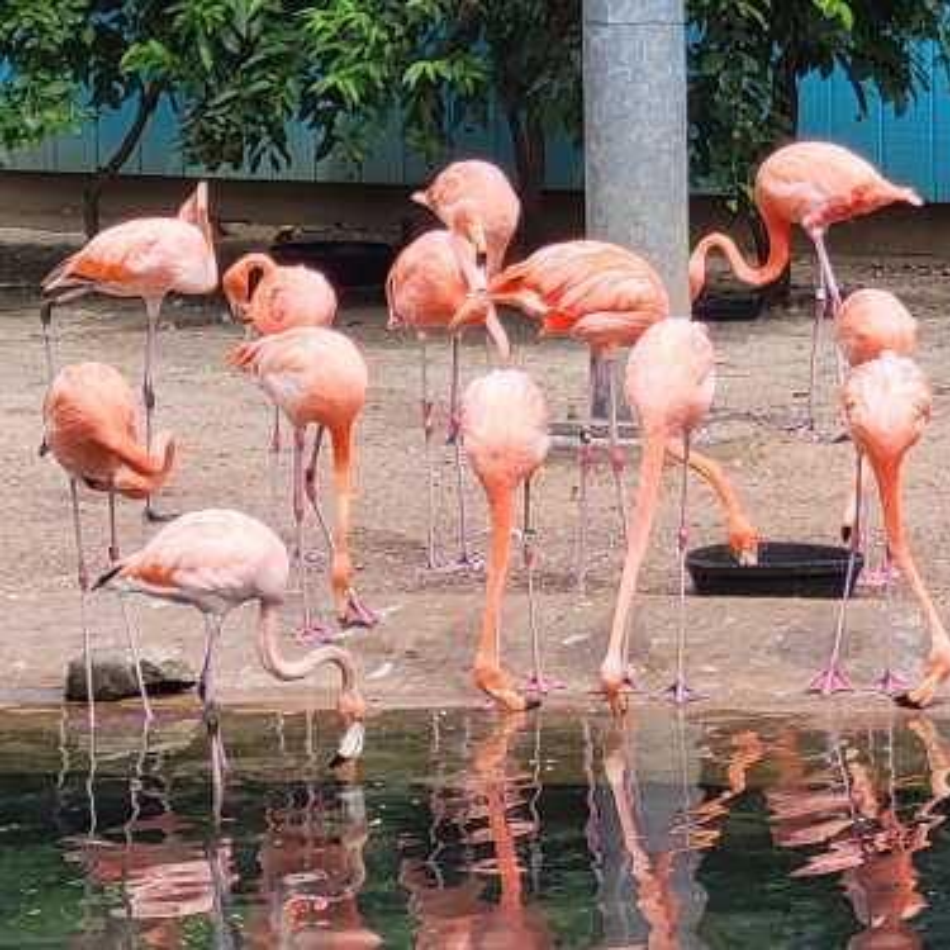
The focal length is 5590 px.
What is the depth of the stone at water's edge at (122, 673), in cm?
1420.3
